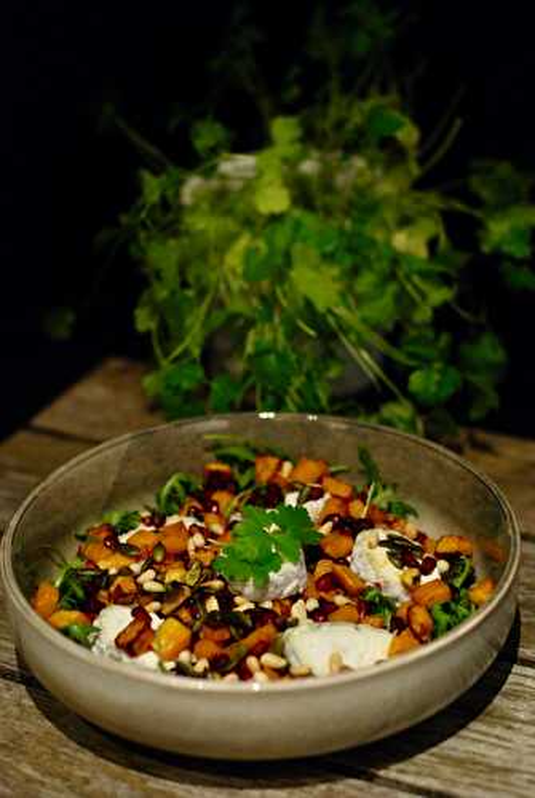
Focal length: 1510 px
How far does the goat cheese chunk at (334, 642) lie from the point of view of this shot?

59.3 centimetres

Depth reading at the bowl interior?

73.3 centimetres

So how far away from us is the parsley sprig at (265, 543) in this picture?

62.5 centimetres

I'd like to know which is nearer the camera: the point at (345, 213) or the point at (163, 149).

the point at (345, 213)

